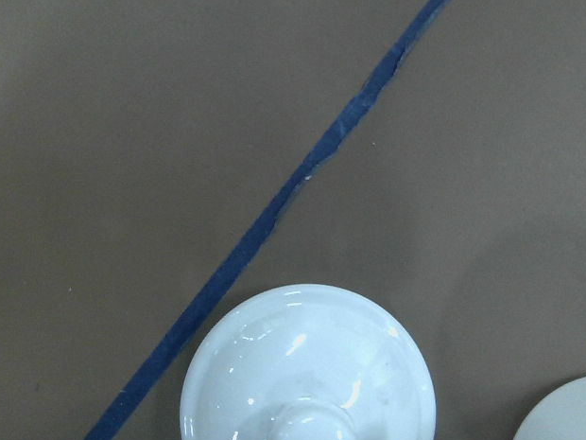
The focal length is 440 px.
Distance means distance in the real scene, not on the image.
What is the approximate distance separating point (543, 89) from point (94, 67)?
20.5cm

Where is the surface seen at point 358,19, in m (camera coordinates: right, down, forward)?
(0.030, -0.092, 0.201)

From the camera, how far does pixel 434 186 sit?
19.9cm

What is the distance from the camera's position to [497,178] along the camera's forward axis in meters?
0.200

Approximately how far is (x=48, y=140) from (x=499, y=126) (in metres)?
0.203

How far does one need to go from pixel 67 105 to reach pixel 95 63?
0.074 ft

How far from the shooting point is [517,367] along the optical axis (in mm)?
198

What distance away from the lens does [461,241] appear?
199 mm

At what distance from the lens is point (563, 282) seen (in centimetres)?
20.0

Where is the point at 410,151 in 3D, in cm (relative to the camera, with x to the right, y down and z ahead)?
(5.3, -3.1, 19.9)

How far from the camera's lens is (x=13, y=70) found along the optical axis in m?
0.197

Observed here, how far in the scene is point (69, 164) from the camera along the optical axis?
19.5 centimetres

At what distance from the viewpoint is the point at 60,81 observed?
19.7 cm

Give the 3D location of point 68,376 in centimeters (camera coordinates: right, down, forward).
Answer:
(-9.7, 6.8, 19.0)

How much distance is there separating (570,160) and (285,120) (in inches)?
5.20

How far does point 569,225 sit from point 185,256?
0.573 ft

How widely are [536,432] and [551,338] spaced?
4.2 cm

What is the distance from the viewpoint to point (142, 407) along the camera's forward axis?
0.191 metres
